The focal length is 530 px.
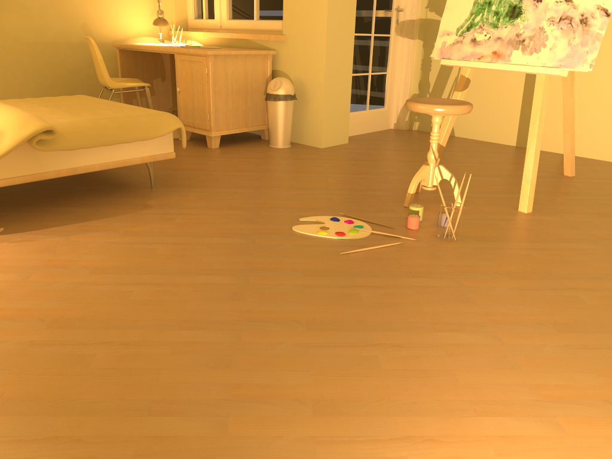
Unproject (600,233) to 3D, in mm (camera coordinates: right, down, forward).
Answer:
(1425, 22, 2560)

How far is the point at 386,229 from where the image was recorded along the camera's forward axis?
2530mm

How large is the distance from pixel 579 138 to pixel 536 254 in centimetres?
242

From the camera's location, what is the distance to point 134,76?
4.87 meters

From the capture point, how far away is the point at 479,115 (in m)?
4.74

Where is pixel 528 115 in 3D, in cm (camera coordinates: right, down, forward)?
(186, -96, 445)

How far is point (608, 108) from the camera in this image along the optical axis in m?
4.03

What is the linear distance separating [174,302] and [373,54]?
3633 millimetres

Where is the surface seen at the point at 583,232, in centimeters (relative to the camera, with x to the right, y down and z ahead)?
(134, 2, 257)

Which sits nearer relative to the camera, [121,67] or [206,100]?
[206,100]

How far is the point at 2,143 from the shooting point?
2277 mm

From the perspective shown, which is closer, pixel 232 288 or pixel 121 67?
pixel 232 288

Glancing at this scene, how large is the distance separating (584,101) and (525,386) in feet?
11.3

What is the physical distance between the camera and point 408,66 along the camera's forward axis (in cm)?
499

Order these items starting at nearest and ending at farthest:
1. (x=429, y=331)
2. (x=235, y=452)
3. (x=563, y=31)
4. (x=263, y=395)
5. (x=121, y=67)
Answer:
1. (x=235, y=452)
2. (x=263, y=395)
3. (x=429, y=331)
4. (x=563, y=31)
5. (x=121, y=67)

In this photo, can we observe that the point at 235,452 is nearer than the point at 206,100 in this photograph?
Yes

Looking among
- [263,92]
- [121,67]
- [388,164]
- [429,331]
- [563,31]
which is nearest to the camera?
[429,331]

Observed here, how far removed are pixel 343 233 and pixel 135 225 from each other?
968 millimetres

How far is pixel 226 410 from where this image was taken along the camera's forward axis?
50.8 inches

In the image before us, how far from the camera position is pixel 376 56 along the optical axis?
15.7ft

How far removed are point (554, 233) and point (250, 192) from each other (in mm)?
1605

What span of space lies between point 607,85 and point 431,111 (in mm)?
2191

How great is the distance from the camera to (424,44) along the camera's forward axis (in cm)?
493
